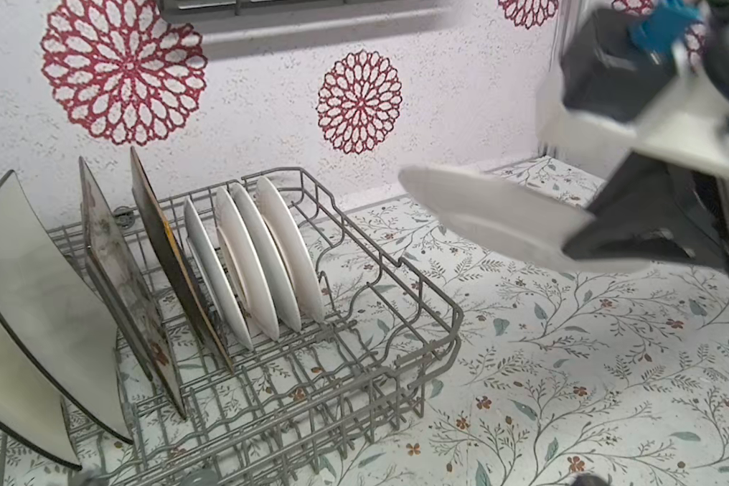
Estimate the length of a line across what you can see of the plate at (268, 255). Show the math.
Actual size ~ 16.3 cm
Edge pixels: (240, 184), (296, 331)
Apparent size = sqrt((296 - 240)**2 + (331 - 184)**2) = 157 px
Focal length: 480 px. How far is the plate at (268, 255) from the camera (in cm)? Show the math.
Distance = focal length * actual size / apparent size = 480 * 16.3 / 157 = 49.8 cm
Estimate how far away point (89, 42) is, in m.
0.630
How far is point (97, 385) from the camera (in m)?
0.476
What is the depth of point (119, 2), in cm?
62.7
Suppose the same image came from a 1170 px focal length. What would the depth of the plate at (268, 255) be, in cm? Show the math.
Distance = focal length * actual size / apparent size = 1170 * 16.3 / 157 = 121.5 cm
